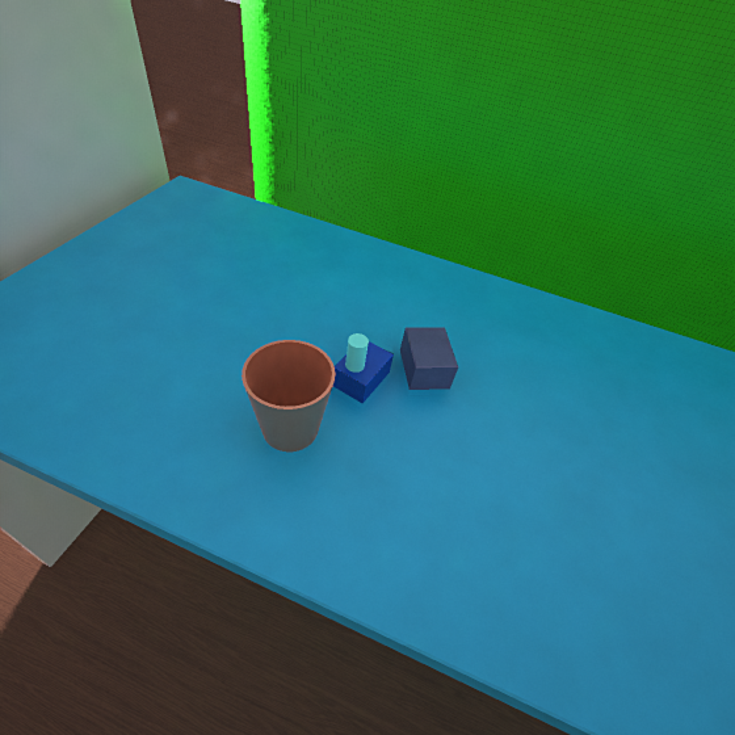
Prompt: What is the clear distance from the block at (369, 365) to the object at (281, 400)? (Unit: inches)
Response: 1.6

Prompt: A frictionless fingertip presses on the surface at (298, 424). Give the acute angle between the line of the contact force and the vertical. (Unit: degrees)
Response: 82

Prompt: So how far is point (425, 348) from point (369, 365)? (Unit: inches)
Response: 2.8

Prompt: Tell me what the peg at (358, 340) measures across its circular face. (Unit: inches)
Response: 0.9

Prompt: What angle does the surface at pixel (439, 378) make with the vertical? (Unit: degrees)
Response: 0

